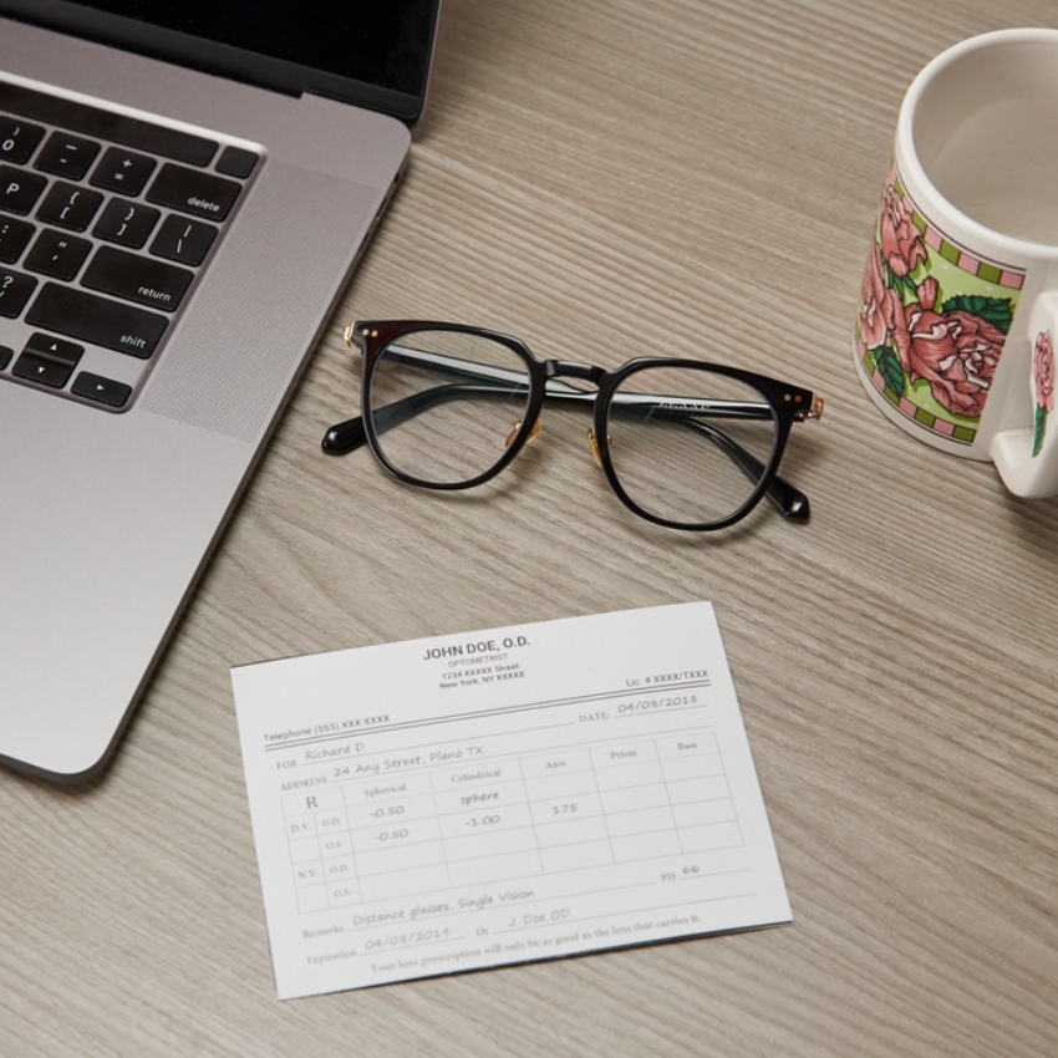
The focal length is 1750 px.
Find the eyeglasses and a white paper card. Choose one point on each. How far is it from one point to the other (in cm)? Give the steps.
Eyeglasses: at (632, 428), depth ≈ 52.7 cm
White paper card: at (500, 797), depth ≈ 47.8 cm
Difference across the image ≈ 11.0 cm
Depth difference = 52.7 − 47.8 = 4.9 cm
Straight-line distance = √(difference across the image² + depth difference²) = √(11.0² + 4.9²) = 12.0 cm
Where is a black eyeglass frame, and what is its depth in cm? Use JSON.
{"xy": [599, 398], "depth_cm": 52.1}
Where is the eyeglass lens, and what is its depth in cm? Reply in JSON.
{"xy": [688, 442], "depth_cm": 53.0}
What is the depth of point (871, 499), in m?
0.522
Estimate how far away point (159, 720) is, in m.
0.488
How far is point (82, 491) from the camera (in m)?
0.501
